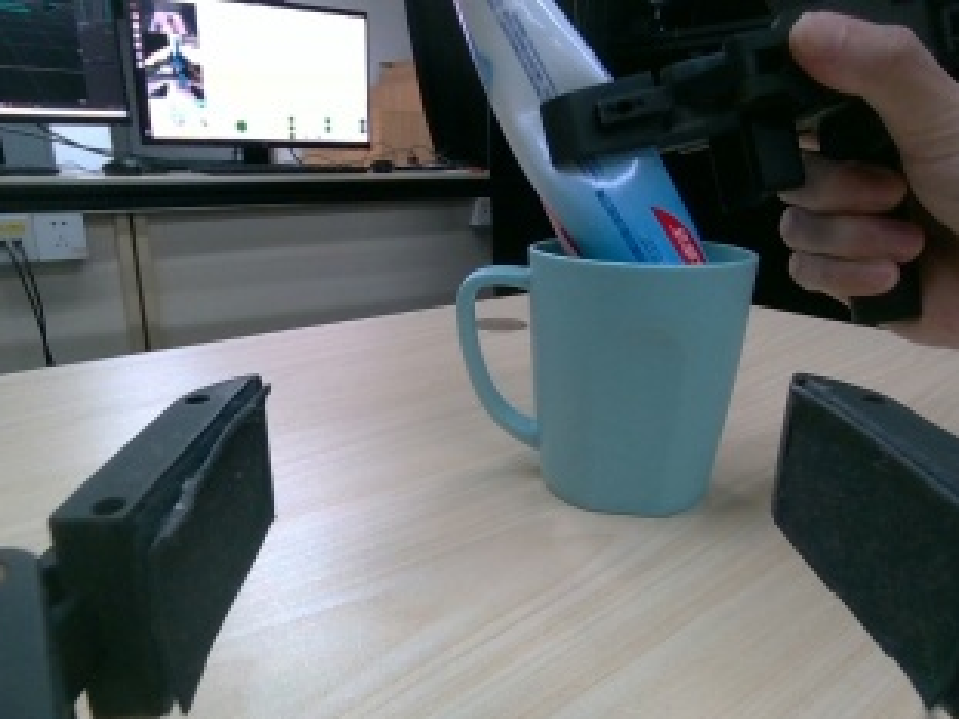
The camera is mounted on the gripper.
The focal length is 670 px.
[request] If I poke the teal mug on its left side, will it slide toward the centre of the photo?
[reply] no
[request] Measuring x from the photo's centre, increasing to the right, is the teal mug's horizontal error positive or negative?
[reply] positive
